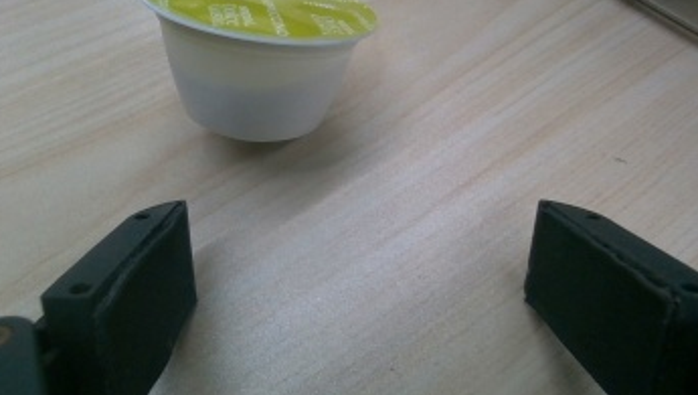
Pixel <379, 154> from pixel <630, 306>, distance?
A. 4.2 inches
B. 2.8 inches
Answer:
B
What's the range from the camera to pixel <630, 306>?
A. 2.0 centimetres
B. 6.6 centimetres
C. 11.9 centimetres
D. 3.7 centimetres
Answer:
B
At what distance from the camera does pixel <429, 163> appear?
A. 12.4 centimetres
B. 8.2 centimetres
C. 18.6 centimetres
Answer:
A
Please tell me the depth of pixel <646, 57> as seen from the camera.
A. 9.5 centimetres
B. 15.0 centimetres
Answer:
B
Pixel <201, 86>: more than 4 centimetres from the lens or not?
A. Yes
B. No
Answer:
A
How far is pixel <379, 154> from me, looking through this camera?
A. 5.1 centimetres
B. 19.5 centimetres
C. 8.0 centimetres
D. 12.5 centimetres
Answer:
D
